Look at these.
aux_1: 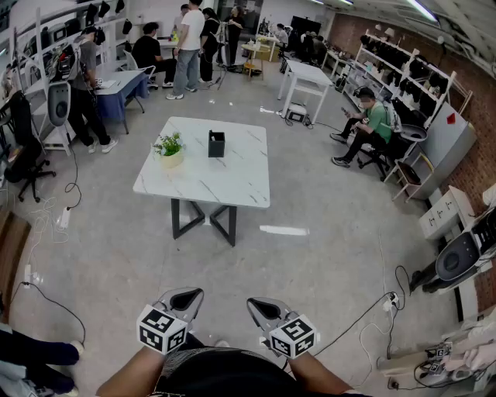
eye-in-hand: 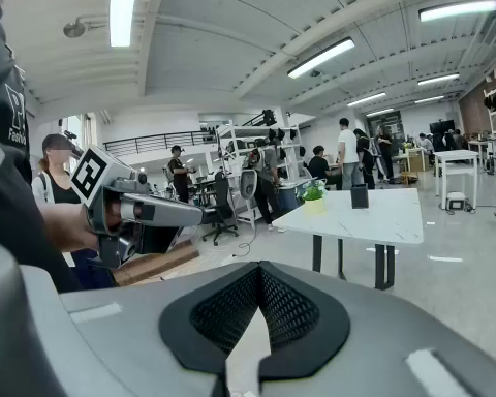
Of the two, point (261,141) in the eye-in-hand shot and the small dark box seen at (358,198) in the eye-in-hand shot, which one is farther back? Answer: I think point (261,141) in the eye-in-hand shot.
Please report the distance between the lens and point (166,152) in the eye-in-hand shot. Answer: It's roughly 7.84 meters from the lens.
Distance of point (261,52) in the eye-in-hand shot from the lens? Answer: I'd estimate 1.97 meters.
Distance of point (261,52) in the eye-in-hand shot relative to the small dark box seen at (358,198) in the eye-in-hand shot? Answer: Around 2.73 meters, point to point.
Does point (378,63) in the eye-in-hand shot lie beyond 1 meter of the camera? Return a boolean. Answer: True
